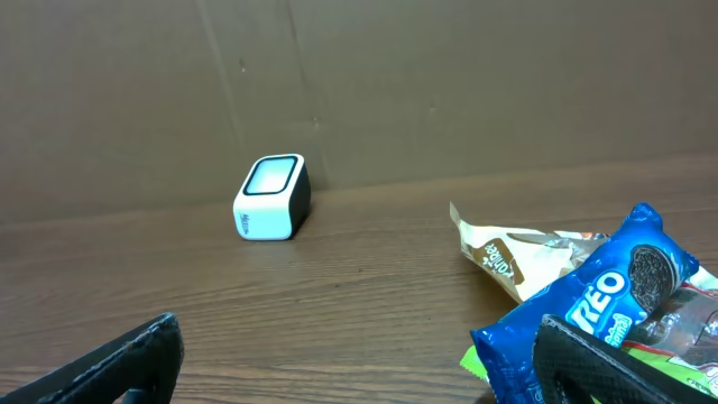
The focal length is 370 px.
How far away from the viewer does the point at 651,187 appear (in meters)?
0.478

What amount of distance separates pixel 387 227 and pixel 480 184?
0.586 ft

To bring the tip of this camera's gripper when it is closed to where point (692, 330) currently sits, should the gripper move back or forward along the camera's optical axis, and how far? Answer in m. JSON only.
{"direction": "forward", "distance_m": 0.120}

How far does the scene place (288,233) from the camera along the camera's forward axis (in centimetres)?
51.7

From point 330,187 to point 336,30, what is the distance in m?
0.262

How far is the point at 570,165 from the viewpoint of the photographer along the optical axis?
57.6cm

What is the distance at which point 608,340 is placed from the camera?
20.7 centimetres

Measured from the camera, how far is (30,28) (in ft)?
2.022

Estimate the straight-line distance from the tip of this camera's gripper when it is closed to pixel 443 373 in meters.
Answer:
0.229

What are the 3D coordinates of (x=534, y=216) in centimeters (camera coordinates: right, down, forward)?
(23.0, 2.0, 46.7)

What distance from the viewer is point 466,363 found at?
24.8 cm

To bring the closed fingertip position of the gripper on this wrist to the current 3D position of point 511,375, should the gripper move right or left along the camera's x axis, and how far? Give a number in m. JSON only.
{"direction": "right", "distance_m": 0.079}

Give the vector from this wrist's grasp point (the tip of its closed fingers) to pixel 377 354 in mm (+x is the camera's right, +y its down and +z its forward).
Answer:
(19, 99, 221)

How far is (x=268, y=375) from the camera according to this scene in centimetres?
31.4

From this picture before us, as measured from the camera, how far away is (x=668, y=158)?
542mm

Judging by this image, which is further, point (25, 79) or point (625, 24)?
point (25, 79)

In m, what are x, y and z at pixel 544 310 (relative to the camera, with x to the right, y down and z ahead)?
(0.110, 0.064, 0.210)

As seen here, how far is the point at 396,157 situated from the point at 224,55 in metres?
0.328

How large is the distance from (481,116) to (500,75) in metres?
0.065

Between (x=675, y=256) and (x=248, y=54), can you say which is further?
(x=248, y=54)

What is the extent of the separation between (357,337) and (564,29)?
1.643 ft

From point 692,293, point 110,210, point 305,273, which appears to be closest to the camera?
point 692,293

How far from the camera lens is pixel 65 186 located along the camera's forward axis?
751mm

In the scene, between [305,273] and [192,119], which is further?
[192,119]

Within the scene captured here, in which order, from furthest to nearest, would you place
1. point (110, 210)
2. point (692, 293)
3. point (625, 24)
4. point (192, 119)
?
point (110, 210)
point (192, 119)
point (625, 24)
point (692, 293)

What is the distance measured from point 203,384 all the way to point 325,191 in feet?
1.278

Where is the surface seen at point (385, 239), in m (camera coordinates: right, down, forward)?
(0.039, 0.052, 0.478)
